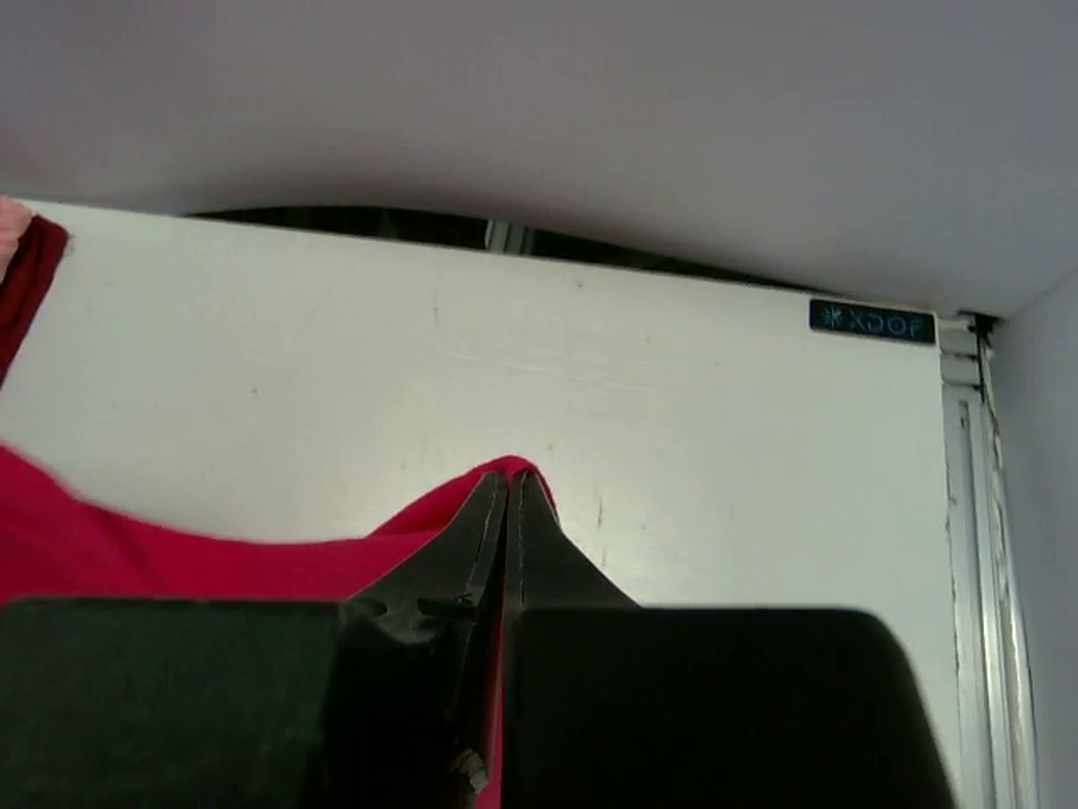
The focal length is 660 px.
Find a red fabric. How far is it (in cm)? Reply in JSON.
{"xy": [31, 270], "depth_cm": 61.0}
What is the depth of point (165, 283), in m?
0.62
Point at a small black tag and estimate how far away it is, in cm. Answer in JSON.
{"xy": [829, 316], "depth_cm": 59.3}
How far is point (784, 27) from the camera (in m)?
0.38
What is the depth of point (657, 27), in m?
0.40
